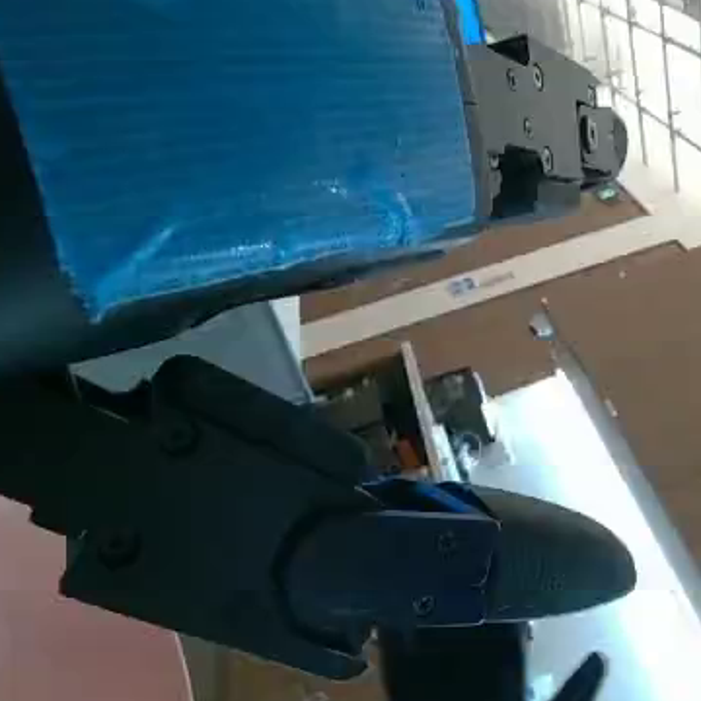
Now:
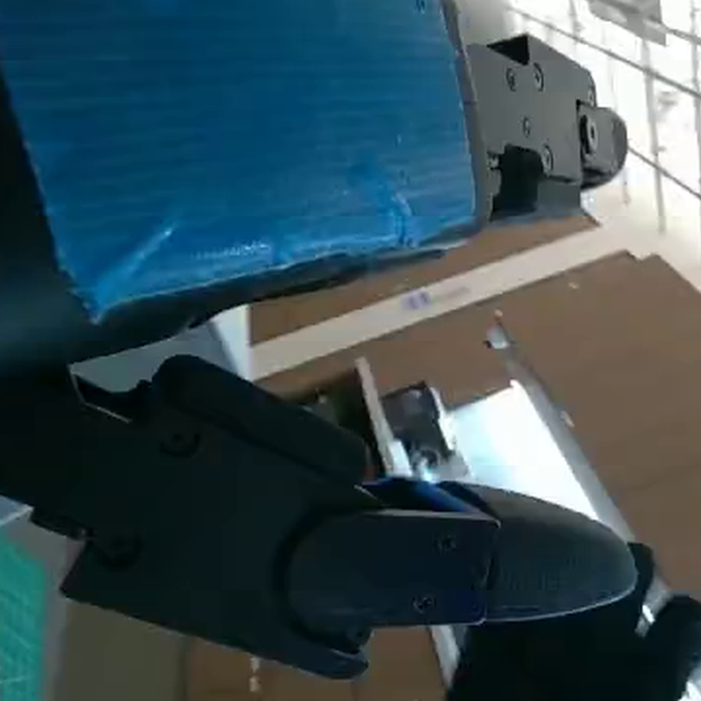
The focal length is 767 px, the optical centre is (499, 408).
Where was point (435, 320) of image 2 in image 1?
[481, 305]
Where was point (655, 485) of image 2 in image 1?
[699, 479]
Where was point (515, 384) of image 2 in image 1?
[560, 372]
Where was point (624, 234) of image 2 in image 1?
[674, 223]
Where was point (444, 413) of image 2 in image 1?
[487, 400]
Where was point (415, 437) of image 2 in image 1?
[457, 422]
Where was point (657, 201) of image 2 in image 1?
out of view
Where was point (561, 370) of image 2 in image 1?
[607, 360]
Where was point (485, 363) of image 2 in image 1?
[531, 350]
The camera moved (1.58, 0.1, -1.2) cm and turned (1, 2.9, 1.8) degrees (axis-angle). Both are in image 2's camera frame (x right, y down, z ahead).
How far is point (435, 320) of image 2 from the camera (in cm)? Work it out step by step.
In image 1: (481, 305)
Lens distortion: small
Without the rotation = (481, 305) rotated by (-1, -2.9, -1.8) degrees = (439, 320)
Shift in x = 439 - 435 = 4 px, too small to triangulate
Estimated depth ≈ 385.9 cm
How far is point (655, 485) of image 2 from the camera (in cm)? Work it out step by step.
In image 1: (699, 479)
Lens distortion: small
Without the rotation = (699, 479) rotated by (-1, -2.9, -1.8) degrees = (661, 486)
Shift in x = 661 - 655 = 6 px, too small to triangulate
Estimated depth ≈ 255.5 cm
